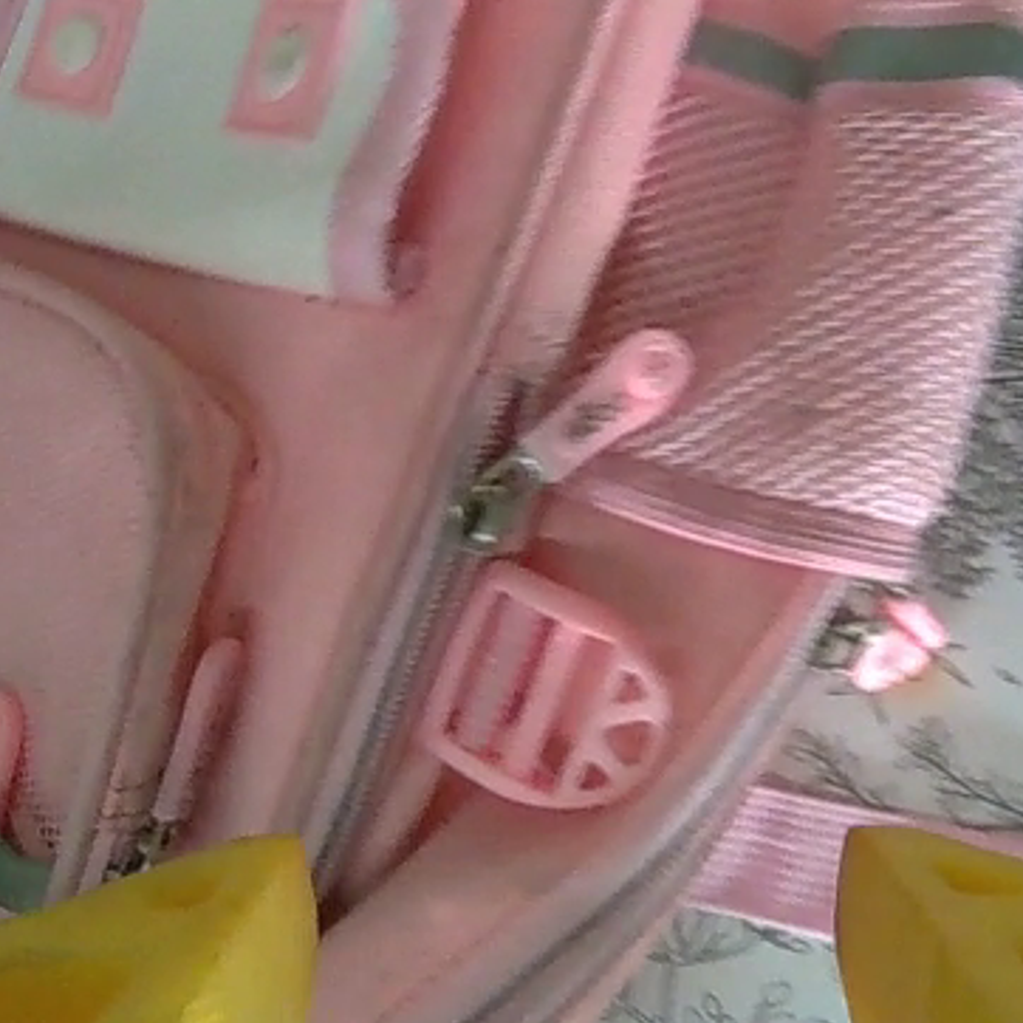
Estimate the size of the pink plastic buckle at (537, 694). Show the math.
Actual size ≈ 3.7 cm
Edges: (448, 653), (661, 751)
Size in the image = √((661 − 448)² + (751 − 653)²) = 234 px
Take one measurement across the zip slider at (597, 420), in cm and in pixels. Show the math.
Actual size ≈ 4.6 cm
Edges: (467, 543), (683, 340)
Size in the image = √((683 − 467)² + (543 − 340)²) = 296 px
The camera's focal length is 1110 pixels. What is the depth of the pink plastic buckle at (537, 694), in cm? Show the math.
Distance from the camera = focal length × actual size / size in the image = 1110 × 3.7 / 234 = 17.6 cm
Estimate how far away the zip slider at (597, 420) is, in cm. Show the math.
Distance from the camera = focal length × actual size / size in the image = 1110 × 4.6 / 296 = 17.2 cm
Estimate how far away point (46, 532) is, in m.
0.189
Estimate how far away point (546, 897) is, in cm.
16.5
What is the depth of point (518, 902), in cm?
16.6
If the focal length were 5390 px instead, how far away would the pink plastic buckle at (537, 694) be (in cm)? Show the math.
Distance from the camera = focal length × actual size / size in the image = 5390 × 3.7 / 234 = 85.2 cm
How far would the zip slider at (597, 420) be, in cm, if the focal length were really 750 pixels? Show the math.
Distance from the camera = focal length × actual size / size in the image = 750 × 4.6 / 296 = 11.7 cm
